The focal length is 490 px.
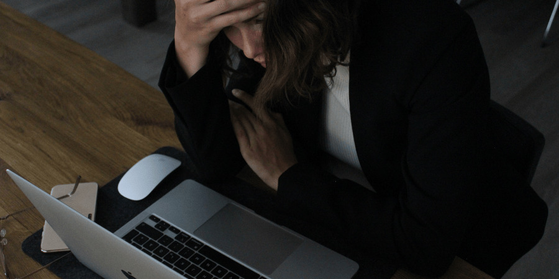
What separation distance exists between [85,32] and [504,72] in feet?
8.31

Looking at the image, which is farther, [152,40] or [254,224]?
[152,40]

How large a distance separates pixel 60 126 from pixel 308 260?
0.64 m

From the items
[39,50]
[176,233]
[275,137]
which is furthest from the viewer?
[39,50]

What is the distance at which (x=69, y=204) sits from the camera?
2.99ft

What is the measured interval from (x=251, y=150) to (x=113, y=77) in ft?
1.55

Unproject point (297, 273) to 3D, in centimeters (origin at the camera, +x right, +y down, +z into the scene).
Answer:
(3, 21, 78)

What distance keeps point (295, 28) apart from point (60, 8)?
311cm

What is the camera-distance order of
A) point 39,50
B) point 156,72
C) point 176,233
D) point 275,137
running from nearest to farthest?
point 176,233
point 275,137
point 39,50
point 156,72

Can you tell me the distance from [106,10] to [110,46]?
1.76 ft

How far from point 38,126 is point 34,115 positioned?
44 mm

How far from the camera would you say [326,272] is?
2.58 feet

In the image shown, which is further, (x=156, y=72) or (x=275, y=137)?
(x=156, y=72)

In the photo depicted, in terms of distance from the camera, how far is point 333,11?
760 mm

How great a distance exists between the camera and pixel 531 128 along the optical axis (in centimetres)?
88

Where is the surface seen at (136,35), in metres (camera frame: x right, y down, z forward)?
(-0.91, -0.67, 3.15)

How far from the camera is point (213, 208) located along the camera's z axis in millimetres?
907

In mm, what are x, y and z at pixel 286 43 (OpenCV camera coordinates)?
(10, -152, 778)

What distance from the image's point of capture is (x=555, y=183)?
2.09m

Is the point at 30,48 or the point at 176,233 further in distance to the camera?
the point at 30,48

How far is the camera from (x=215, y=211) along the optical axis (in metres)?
0.90

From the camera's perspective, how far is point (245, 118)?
105cm

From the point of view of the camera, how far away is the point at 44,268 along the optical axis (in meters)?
0.80
